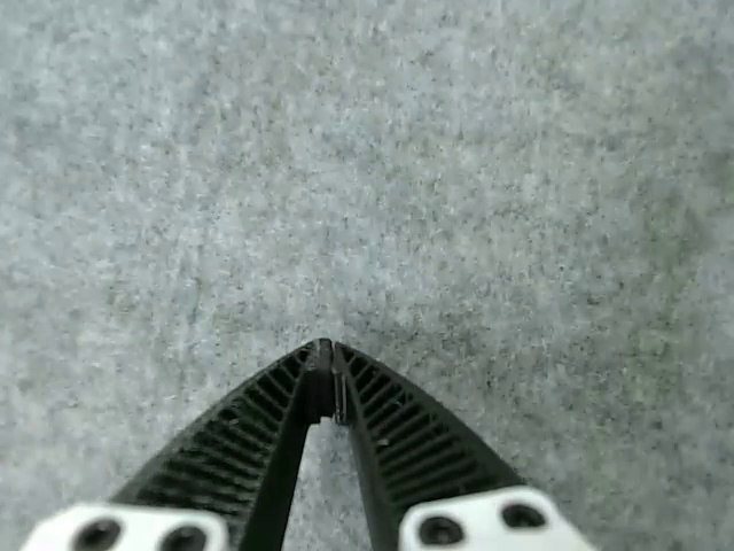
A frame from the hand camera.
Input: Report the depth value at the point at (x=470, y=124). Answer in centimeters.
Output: 13.0 centimeters
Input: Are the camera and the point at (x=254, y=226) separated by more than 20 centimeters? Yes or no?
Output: no
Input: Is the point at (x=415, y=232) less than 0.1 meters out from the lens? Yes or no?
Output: no
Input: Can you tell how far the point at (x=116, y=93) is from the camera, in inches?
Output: 5.7 inches
